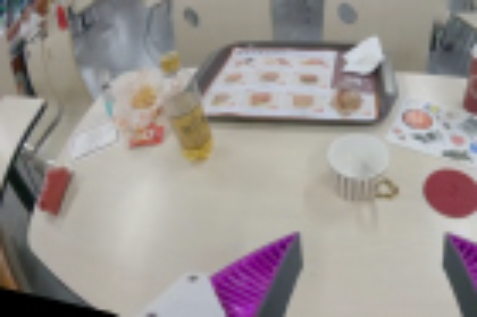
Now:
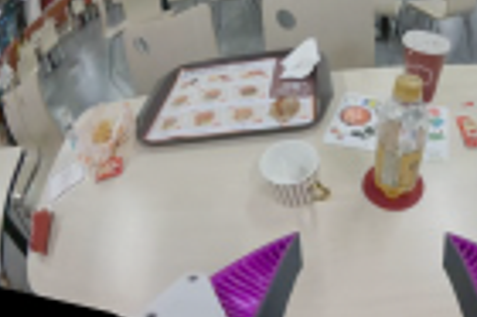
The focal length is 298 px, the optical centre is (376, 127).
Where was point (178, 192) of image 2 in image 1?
[228, 171]
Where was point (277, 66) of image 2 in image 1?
[339, 58]
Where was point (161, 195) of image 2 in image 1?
[207, 172]
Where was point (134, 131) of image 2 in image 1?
[182, 101]
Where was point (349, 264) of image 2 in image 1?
[407, 264]
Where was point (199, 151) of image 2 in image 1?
[253, 132]
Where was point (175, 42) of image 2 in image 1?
[228, 19]
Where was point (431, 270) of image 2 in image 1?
out of view
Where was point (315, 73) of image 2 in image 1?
[378, 71]
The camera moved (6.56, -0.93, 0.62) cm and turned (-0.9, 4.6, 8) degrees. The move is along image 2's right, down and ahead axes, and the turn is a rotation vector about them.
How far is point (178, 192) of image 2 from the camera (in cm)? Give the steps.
Match in image 1: (228, 171)
Lens distortion: too large to triangulate
Depth ≈ 38.7 cm
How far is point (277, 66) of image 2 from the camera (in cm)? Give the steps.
Match in image 1: (339, 58)
Lens distortion: too large to triangulate
Depth ≈ 66.2 cm
